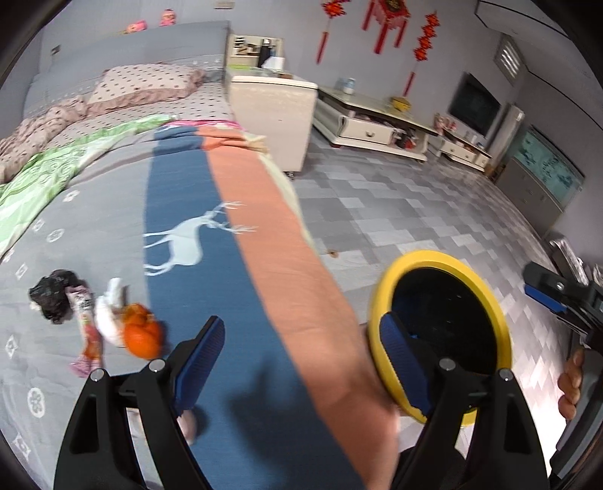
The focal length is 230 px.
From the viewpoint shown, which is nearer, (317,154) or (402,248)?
(402,248)

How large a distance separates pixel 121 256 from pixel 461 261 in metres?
1.674

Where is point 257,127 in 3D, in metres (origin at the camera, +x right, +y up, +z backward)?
(-0.229, 0.673, -1.062)

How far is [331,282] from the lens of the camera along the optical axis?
30.9 cm

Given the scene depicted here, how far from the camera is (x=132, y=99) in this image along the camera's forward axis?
87.0cm

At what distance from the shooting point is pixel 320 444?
0.529ft

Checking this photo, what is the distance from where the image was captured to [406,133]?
6.876 ft

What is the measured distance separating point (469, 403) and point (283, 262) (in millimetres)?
265

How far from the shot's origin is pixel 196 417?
0.160 meters

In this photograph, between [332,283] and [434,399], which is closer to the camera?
[434,399]

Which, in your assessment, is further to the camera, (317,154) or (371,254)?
(317,154)

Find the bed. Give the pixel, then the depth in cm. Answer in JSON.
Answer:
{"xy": [210, 264], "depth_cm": 27.0}

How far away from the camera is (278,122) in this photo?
107.5 cm

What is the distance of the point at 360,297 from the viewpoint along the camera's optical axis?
3.046ft

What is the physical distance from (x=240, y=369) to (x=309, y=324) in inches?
3.58

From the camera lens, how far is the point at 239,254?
0.288m

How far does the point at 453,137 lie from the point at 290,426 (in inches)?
158.85

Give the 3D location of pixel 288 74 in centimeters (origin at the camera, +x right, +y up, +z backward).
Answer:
(-7.4, 101.0, -98.6)
